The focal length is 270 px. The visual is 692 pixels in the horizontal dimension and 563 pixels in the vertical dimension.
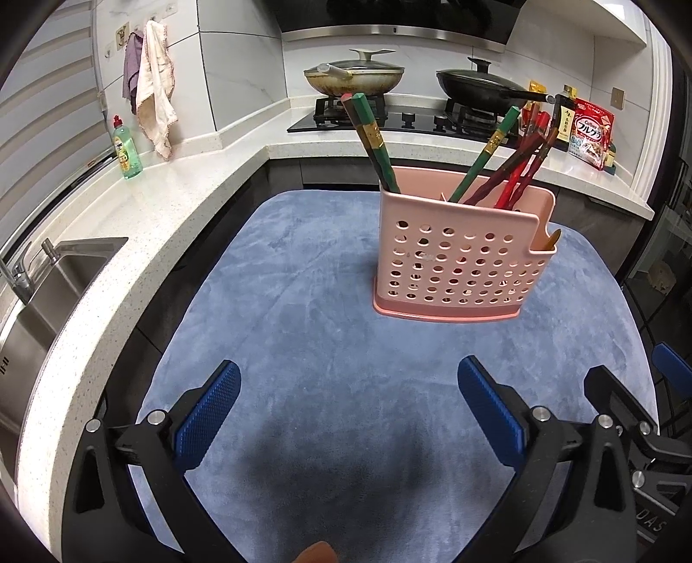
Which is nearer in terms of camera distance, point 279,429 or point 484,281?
point 279,429

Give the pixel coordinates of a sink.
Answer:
(56, 277)

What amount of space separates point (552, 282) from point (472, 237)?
0.773 feet

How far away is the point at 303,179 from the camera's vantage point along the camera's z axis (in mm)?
645

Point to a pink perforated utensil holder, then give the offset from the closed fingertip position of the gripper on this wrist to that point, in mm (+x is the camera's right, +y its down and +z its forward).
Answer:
[458,264], offset (100, -49, 93)

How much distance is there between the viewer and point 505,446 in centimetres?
6.1

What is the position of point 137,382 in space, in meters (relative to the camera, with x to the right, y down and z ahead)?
(-0.288, 0.139, 0.262)

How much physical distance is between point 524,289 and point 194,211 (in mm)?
472

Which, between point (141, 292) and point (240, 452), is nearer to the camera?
point (240, 452)

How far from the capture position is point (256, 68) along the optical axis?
649 millimetres

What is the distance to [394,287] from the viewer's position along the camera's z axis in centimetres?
26.2

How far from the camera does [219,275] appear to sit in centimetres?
33.9

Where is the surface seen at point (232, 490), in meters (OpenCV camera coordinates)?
(-0.098, 0.179, 0.160)

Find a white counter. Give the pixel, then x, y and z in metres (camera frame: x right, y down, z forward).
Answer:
(142, 225), at (-0.353, -0.096, 0.355)

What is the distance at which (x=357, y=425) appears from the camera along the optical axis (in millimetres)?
207

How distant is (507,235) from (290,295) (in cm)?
24.0

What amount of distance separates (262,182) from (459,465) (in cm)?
66.7

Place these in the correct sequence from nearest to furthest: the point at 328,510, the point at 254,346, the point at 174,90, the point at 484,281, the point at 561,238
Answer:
1. the point at 328,510
2. the point at 484,281
3. the point at 254,346
4. the point at 561,238
5. the point at 174,90

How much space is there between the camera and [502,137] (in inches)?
5.17

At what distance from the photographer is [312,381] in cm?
23.6

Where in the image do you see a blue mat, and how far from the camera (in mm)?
(328, 355), 255 mm

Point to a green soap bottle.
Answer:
[125,147]
